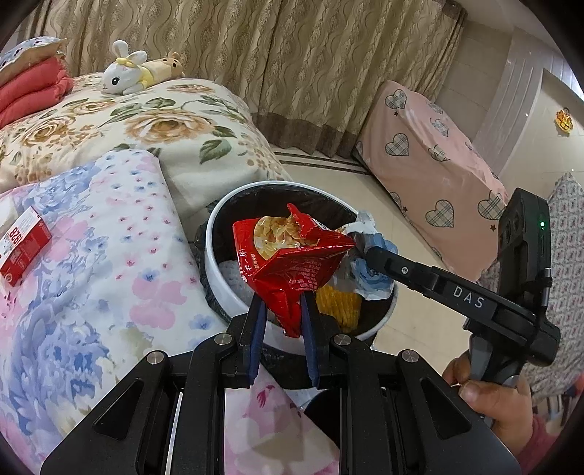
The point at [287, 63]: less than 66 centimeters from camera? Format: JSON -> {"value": false}
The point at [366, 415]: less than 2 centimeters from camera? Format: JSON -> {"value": false}
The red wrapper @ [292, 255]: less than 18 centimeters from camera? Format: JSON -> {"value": true}
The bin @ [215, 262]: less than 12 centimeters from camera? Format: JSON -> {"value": false}
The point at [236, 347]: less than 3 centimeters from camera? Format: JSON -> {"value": false}
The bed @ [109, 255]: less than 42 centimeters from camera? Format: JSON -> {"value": true}
